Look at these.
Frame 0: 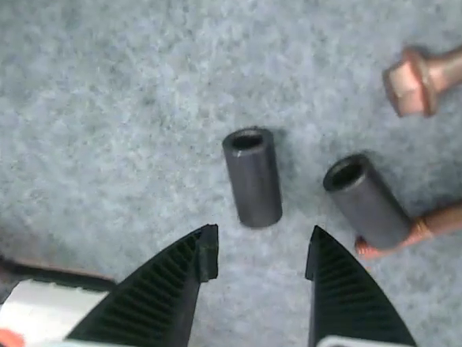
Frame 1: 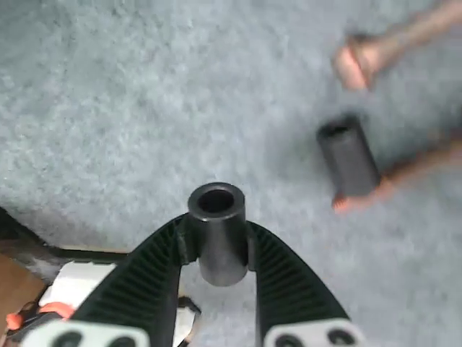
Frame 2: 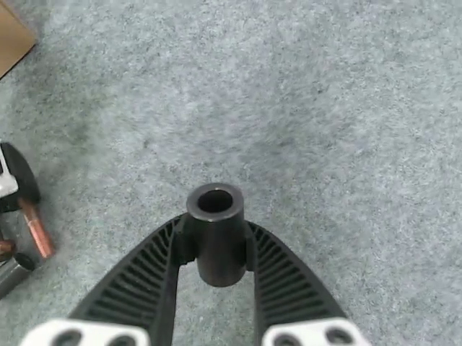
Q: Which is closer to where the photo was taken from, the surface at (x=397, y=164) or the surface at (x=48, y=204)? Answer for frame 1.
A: The surface at (x=397, y=164)
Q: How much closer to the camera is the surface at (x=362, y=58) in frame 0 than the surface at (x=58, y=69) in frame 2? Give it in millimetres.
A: 181 millimetres
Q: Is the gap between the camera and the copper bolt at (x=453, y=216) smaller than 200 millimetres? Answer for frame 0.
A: Yes
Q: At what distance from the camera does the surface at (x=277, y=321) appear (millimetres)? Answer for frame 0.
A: 192 millimetres
